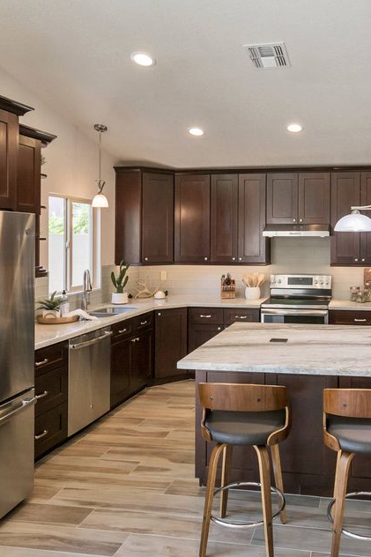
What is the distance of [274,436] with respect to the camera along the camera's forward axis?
3086 mm

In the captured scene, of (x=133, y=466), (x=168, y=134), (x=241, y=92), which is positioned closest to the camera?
(x=133, y=466)

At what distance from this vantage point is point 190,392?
21.9ft

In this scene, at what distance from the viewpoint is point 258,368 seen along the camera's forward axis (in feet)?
11.3

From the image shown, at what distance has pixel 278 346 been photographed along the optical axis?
4010mm

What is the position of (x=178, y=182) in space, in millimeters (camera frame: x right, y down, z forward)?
(-85, -1153, 7556)

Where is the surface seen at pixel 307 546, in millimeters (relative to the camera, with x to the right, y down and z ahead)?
(621, 1360, 3203)

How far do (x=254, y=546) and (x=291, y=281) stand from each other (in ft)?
15.3

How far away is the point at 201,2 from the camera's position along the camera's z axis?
3.87m

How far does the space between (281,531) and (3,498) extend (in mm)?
1521

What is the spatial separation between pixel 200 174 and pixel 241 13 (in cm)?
358

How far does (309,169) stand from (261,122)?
144cm

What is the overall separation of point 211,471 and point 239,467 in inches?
30.1

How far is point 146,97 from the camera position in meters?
5.53

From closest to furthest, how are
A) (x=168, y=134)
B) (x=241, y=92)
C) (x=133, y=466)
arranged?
1. (x=133, y=466)
2. (x=241, y=92)
3. (x=168, y=134)

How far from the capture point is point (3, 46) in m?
4.57

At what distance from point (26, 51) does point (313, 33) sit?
6.90ft

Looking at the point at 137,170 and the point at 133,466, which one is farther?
the point at 137,170

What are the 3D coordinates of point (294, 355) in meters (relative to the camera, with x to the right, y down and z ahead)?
(0.64, 0.45, 3.71)

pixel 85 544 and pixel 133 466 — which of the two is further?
pixel 133 466

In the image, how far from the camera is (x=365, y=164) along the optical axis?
710 cm

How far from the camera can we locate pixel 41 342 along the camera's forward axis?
4351 mm

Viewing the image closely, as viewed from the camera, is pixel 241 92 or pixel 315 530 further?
pixel 241 92
